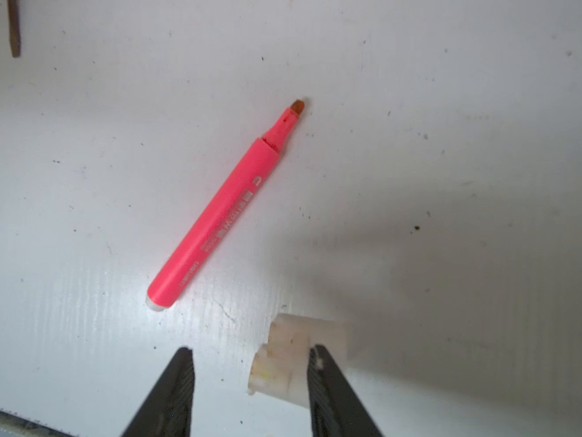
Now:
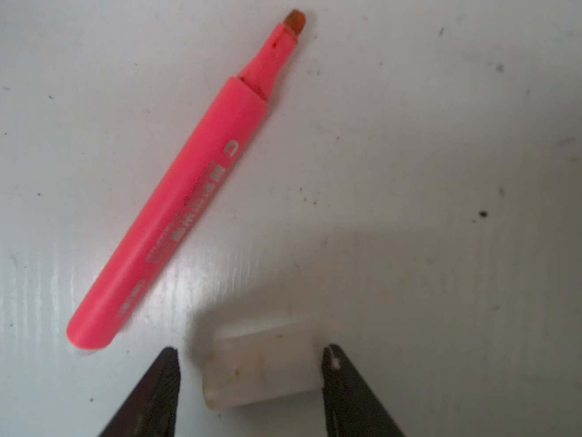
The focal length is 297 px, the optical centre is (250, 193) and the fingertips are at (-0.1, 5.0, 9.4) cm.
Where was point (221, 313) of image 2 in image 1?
[246, 288]
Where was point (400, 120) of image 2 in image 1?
[363, 167]
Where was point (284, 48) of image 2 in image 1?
[290, 122]
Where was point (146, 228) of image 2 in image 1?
[201, 229]
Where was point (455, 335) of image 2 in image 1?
[401, 308]
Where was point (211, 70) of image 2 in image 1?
[245, 130]
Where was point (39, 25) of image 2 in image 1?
[138, 99]
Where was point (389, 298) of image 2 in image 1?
[357, 282]
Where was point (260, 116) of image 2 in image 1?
[275, 162]
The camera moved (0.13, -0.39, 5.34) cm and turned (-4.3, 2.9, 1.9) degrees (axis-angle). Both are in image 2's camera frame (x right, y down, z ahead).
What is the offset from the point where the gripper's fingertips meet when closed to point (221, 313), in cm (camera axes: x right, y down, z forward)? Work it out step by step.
Match in image 1: (246, 288)
Lens distortion: small
Corrected for the turn = (246, 288) rotated by (4.3, -2.9, -1.9) degrees = (234, 264)
Disparity in y = 264 - 313 = -49 px
Pixels from centre = 264 - 193 = 71 px
Depth = (focal length * move down - pixels from centre * move ahead) / disparity = (297 * (-0.39) - 71 * 5.34) / (-49) = (-115.83 - 379.14) / (-49) = -494.97 / (-49) = 10.1 cm
Right of the camera ~ -1.0 cm
Down from the camera ~ 3.8 cm
From the fingertips = (right, down, depth) - fingertips = (-1.0, 3.8, 10.1) - (-0.1, 5.0, 9.4) = (-0.9, -1.2, 0.7) cm
Between the fingers? maybe
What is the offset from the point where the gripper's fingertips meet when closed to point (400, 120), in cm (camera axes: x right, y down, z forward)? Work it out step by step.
Match in image 1: (363, 167)
Lens distortion: small
Corrected for the turn = (363, 167) rotated by (4.3, -2.9, -1.9) degrees = (346, 142)
Disparity in x = 346 - 400 = -54 px
Pixels from centre = 346 - 250 = 96 px
Depth = (focal length * move right - pixels from centre * move ahead) / disparity = (297 * 0.13 - 96 * 5.34) / (-54) = (38.61 - 512.64) / (-54) = -474.03 / (-54) = 8.8 cm
Right of the camera ~ 4.4 cm
Down from the camera ~ -2.0 cm
From the fingertips = (right, down, depth) - fingertips = (4.4, -2.0, 8.8) - (-0.1, 5.0, 9.4) = (4.5, -7.0, -0.6) cm
Between the fingers? no
